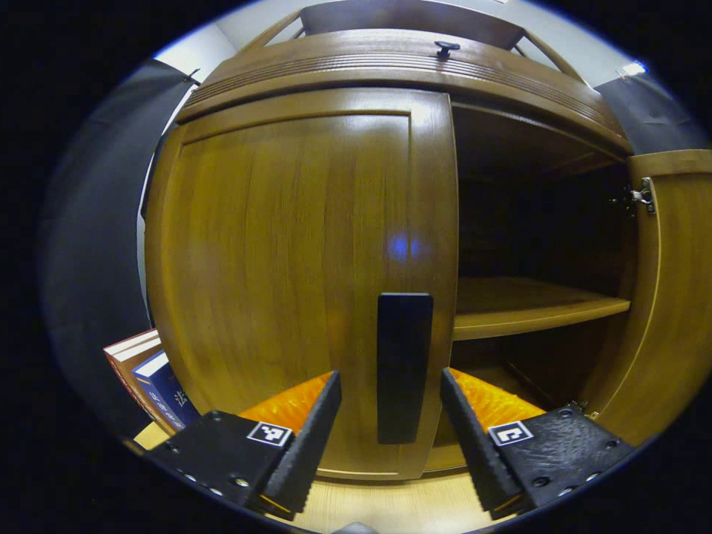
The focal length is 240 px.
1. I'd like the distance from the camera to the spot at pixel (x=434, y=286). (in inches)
5.7 in.
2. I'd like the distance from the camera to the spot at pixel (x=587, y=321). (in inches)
8.3 in.
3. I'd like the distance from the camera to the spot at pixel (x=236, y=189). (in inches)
5.8 in.
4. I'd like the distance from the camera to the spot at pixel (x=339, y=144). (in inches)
5.5 in.
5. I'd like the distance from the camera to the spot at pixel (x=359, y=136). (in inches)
5.4 in.
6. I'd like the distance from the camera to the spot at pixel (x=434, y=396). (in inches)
5.9 in.
